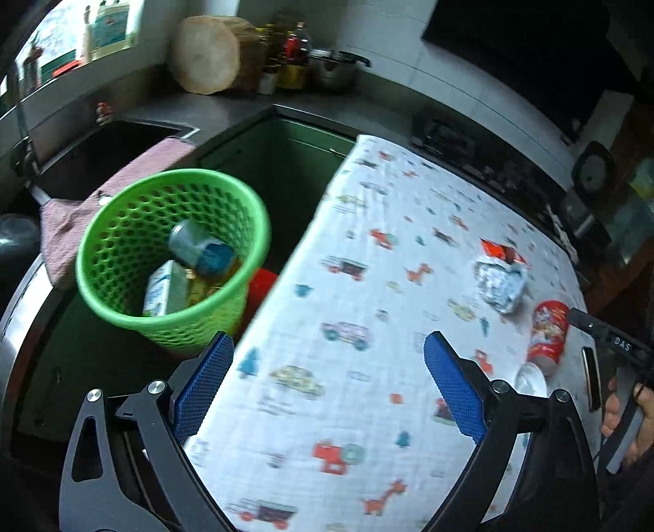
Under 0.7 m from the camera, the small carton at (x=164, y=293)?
yes

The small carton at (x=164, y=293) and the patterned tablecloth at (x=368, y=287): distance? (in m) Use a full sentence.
The distance separating the small carton at (x=164, y=293) and the patterned tablecloth at (x=368, y=287) is roughly 0.282 m.

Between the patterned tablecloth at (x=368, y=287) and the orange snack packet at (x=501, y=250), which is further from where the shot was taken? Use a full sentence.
Of the orange snack packet at (x=501, y=250) and the patterned tablecloth at (x=368, y=287), the one farther from the camera is the orange snack packet.

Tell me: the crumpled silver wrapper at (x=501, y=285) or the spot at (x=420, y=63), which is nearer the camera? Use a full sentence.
Checking the crumpled silver wrapper at (x=501, y=285) against the spot at (x=420, y=63), the one with less depth is the crumpled silver wrapper at (x=501, y=285).

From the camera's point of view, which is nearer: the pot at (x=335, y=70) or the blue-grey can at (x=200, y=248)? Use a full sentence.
Between the blue-grey can at (x=200, y=248) and the pot at (x=335, y=70), the nearer to the camera turns out to be the blue-grey can.

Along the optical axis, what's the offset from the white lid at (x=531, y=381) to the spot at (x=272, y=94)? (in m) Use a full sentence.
How much farther the spot at (x=272, y=94) is than the white lid at (x=531, y=381) from the camera: 0.464 m.

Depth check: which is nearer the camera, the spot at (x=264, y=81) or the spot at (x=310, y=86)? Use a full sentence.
Comparing how far the spot at (x=264, y=81) and the spot at (x=310, y=86) are from the camera, the nearer is the spot at (x=264, y=81).

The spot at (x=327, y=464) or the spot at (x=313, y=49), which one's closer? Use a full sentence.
Looking at the spot at (x=313, y=49) and the spot at (x=327, y=464), what sits nearer the lens is the spot at (x=327, y=464).

